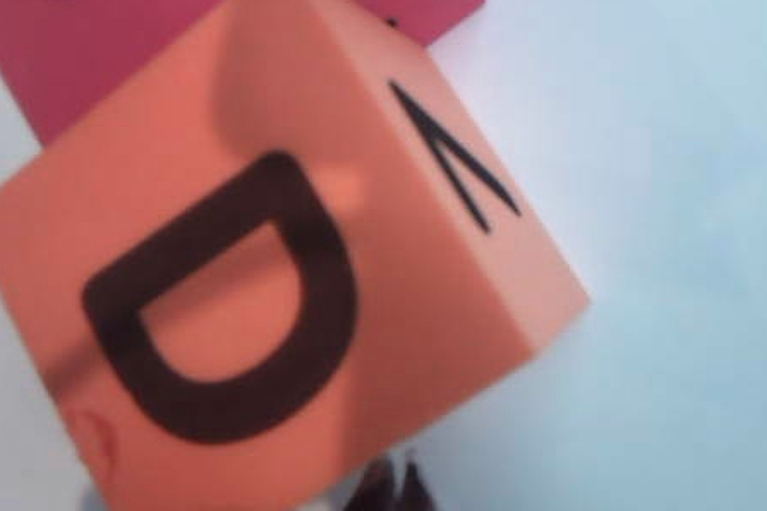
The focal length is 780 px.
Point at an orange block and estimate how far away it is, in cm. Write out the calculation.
Pixel: (278, 254)
Endpoints: (132, 75), (375, 453)
Span in the image = √((375 - 132)² + (453 - 75)²) = 449 px
Physical span ≈ 4.9 cm
Distance = focal length · physical span / span in the image = 780 · 4.9 / 449 = 8.5 cm
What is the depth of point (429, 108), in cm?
10.3
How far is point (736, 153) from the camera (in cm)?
12.1
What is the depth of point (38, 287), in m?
0.091
